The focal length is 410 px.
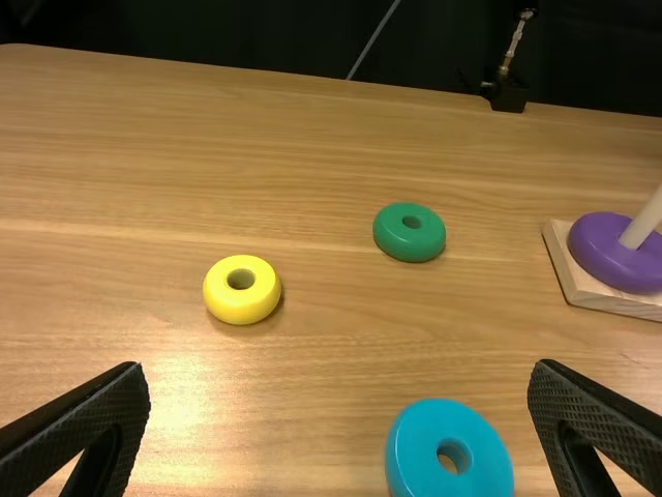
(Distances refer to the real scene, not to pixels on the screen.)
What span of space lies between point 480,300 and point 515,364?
52 mm

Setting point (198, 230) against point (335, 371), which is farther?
point (198, 230)

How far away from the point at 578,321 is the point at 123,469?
1.001ft

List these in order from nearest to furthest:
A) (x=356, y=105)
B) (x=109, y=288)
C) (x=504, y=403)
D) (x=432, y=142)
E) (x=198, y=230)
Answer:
(x=504, y=403), (x=109, y=288), (x=198, y=230), (x=432, y=142), (x=356, y=105)

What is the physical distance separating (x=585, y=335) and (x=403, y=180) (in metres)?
0.204

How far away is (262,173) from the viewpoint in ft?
1.239

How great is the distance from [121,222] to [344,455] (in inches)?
9.17

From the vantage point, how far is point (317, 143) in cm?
43.2

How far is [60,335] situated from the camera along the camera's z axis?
23.1cm

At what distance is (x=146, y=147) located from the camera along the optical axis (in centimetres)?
38.6

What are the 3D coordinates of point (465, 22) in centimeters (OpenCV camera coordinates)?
(19.9, -33.9, 60.6)

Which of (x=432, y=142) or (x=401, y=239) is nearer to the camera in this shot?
(x=401, y=239)

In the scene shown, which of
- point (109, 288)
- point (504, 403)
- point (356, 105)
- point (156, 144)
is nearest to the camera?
point (504, 403)

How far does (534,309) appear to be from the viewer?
29.2cm

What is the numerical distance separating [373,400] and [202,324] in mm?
113

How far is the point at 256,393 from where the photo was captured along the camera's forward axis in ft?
0.722

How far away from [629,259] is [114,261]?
0.362 m

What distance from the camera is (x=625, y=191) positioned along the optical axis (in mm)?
439

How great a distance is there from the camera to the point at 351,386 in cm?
23.0

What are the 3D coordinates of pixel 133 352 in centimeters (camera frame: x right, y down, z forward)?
(-11.4, 6.1, 22.9)

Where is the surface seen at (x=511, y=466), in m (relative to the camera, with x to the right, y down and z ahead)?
(0.083, 0.103, 0.188)

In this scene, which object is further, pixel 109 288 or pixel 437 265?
pixel 437 265

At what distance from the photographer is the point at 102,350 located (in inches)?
8.96
